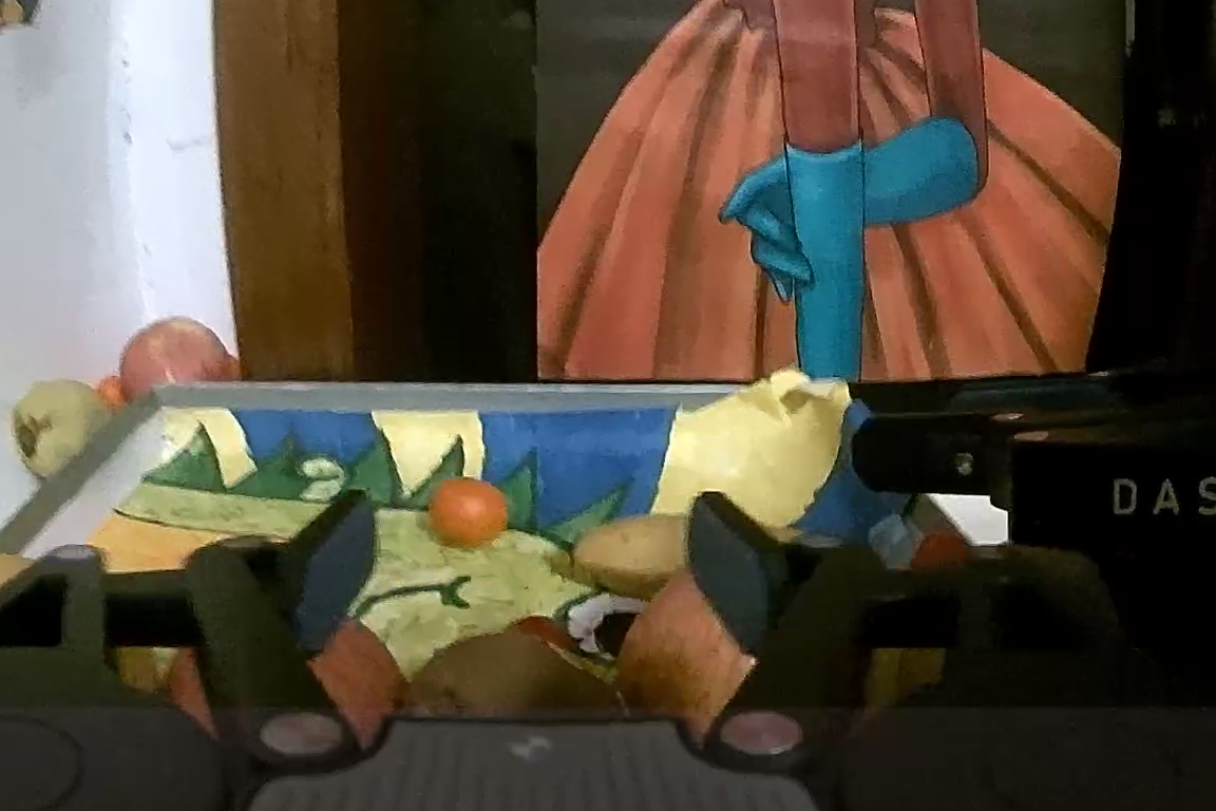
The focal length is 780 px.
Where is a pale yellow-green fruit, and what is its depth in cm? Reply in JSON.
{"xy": [50, 430], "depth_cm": 33.2}
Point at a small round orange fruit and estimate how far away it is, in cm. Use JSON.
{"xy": [467, 511], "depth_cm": 31.3}
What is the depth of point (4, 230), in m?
0.332
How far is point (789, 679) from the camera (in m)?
0.066
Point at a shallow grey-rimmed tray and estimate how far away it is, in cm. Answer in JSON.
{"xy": [409, 395], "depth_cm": 39.4}
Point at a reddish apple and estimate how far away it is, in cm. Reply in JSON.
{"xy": [171, 351], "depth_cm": 40.3}
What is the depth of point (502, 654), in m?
0.170
